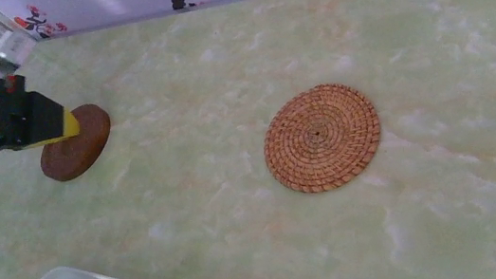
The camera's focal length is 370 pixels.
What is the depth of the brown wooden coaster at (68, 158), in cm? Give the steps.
Real size: about 10.7 cm
Edge pixels: (50, 177), (104, 111)
Size in pixels = sqrt((104 - 50)^2 + (177 - 111)^2) = 85 px
Distance from the camera = focal length * real size / size in pixels = 370 * 10.7 / 85 = 46.6 cm
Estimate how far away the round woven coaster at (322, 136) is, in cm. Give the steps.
Real size: about 10.6 cm
Edge pixels: (273, 174), (371, 103)
Size in pixels = sqrt((371 - 273)^2 + (174 - 103)^2) = 121 px
Distance from the camera = focal length * real size / size in pixels = 370 * 10.6 / 121 = 32.4 cm
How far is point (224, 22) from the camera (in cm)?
46.9
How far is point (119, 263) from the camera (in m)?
0.367
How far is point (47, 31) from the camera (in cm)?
70.3
